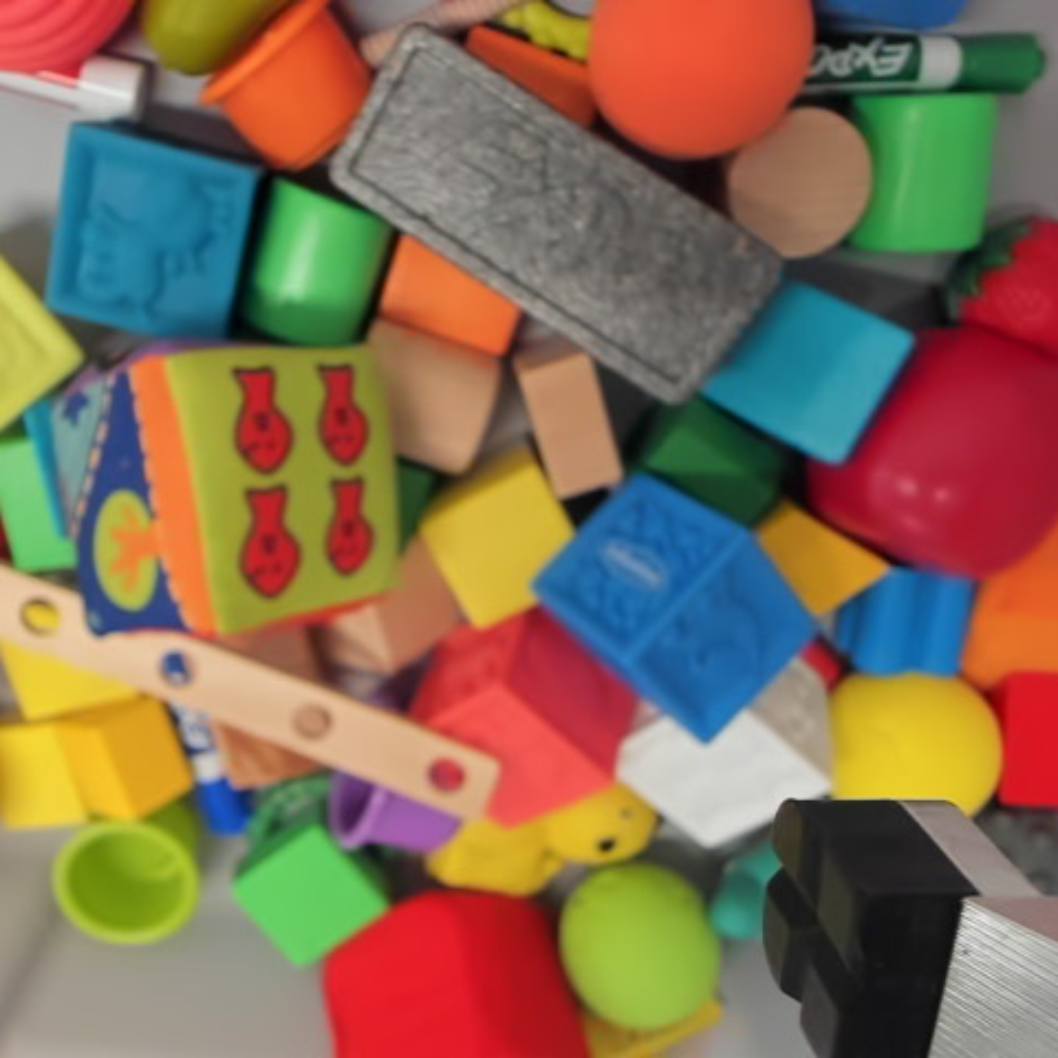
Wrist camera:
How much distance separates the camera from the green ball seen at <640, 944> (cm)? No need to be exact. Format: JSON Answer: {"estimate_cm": 42}
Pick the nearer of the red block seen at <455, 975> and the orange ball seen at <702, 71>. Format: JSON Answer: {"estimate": "orange ball"}
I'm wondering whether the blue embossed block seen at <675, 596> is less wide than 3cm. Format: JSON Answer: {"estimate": false}
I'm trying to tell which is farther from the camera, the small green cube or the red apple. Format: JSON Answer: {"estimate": "small green cube"}
